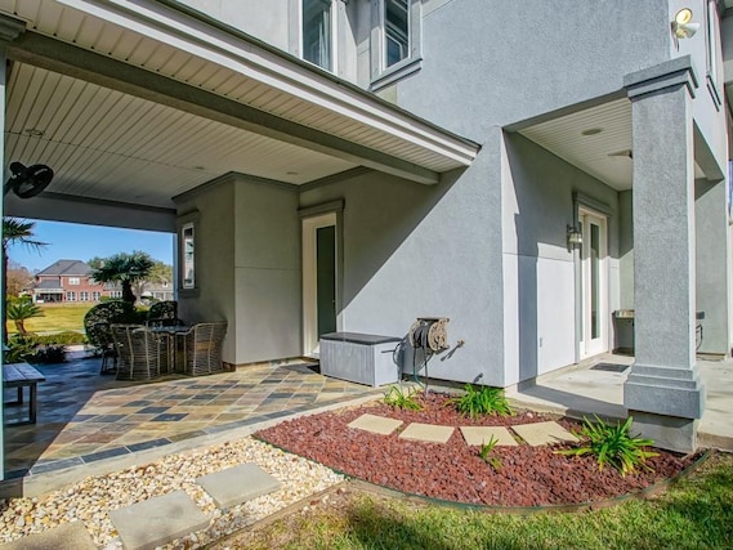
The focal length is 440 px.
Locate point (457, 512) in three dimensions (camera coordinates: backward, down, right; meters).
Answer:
(-2.93, 1.57, 0.61)

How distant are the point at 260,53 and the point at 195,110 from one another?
749 mm

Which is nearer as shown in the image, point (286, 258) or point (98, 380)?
point (98, 380)

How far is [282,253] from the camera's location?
8.11 m

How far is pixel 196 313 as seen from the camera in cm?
847

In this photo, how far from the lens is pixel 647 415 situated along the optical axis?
12.5ft

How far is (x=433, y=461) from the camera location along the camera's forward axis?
3670 mm

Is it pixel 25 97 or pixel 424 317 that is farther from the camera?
pixel 424 317

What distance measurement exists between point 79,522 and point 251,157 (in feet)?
16.5

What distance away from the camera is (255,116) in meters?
4.08

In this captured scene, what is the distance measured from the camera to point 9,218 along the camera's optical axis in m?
8.90

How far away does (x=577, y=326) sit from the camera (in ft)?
23.0

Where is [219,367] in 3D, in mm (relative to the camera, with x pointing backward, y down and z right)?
(-7569, 1559, -2464)

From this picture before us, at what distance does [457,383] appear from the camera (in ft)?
19.0

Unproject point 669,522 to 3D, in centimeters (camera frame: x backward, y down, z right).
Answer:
(-271, 154, 189)

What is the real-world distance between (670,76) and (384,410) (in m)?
4.37

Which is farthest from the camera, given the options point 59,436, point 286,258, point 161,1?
point 286,258

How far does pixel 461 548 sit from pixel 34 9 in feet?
13.3

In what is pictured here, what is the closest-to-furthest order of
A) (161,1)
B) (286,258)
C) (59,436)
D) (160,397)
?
1. (161,1)
2. (59,436)
3. (160,397)
4. (286,258)

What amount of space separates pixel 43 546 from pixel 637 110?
18.3ft

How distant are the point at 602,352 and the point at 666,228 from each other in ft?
17.3

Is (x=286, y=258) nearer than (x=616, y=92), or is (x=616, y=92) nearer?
(x=616, y=92)

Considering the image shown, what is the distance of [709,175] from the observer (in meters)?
7.17
